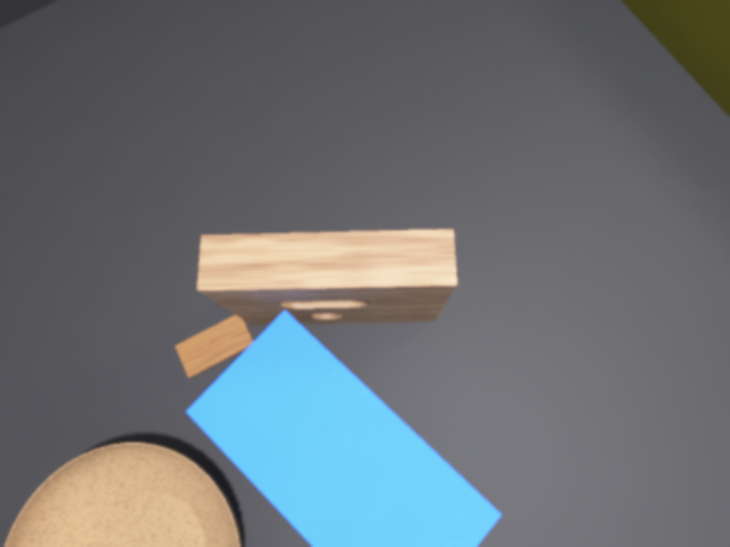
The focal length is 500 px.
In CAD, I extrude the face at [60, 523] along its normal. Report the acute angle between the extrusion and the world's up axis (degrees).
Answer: 43
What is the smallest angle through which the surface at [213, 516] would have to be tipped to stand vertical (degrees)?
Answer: 56
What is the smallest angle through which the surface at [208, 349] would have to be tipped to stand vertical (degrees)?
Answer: 90
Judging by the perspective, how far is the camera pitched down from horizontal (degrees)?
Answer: 75
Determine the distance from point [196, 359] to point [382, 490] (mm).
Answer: 223
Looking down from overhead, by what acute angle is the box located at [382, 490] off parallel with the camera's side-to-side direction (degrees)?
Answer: 43
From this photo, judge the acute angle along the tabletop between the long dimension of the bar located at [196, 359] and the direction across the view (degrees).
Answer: 28
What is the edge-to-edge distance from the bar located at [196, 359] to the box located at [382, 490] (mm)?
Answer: 21
